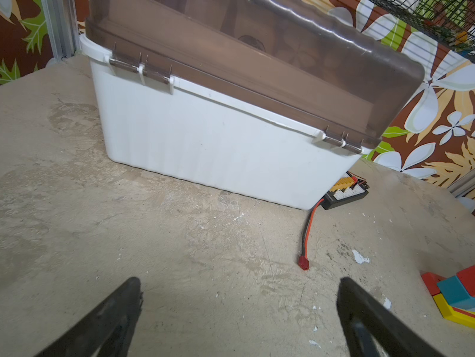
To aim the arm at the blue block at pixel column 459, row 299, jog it 30.7 centimeters to the right and 17.8 centimeters down.
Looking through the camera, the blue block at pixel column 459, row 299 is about 27.6 centimeters away.
